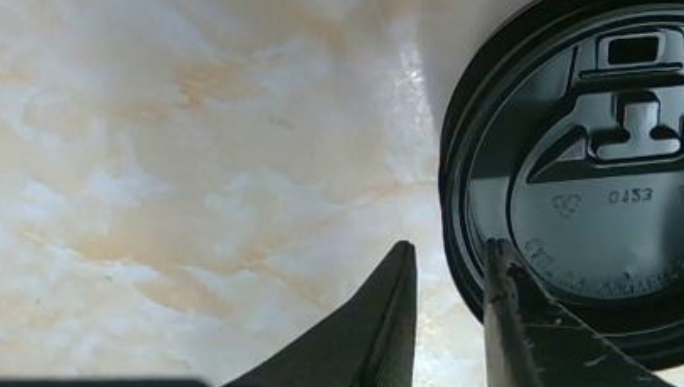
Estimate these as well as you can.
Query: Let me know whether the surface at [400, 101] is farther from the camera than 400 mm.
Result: No
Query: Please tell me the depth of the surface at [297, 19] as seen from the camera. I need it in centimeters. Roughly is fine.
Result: 18 cm
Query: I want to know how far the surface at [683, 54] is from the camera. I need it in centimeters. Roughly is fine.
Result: 15 cm
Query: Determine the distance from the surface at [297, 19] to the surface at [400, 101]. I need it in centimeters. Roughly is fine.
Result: 3 cm
